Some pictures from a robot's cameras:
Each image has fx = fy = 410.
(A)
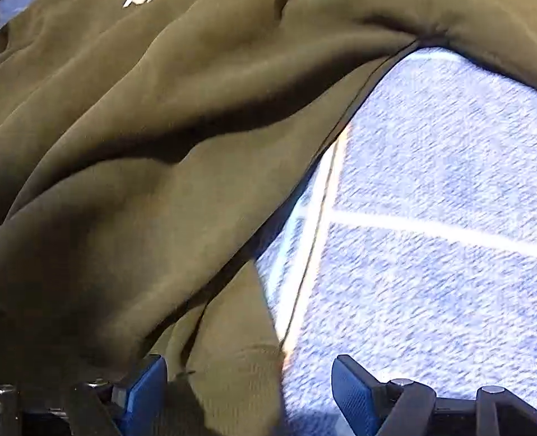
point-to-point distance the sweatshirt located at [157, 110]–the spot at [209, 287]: 0.113 meters
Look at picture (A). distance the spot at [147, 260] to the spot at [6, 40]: 0.444 meters
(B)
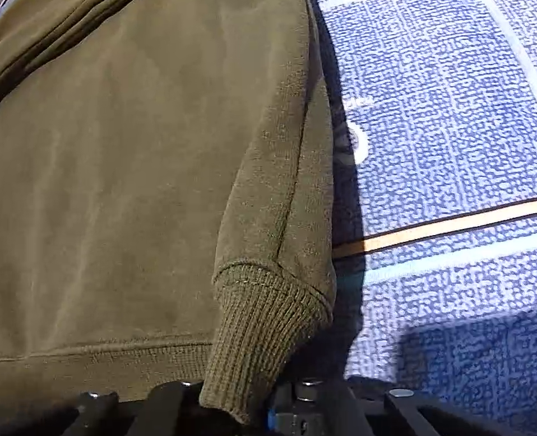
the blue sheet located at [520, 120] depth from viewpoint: 0.153 meters
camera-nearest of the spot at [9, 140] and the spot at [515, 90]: The spot at [515, 90]
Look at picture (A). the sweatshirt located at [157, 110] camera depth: 0.243 meters
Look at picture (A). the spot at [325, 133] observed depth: 0.257 meters
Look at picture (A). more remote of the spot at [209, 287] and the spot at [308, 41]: The spot at [308, 41]
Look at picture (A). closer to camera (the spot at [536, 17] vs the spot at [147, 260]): The spot at [147, 260]
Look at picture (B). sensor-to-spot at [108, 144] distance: 0.263 meters
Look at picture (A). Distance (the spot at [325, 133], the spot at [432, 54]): 0.116 meters
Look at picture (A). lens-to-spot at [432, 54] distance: 0.282 meters
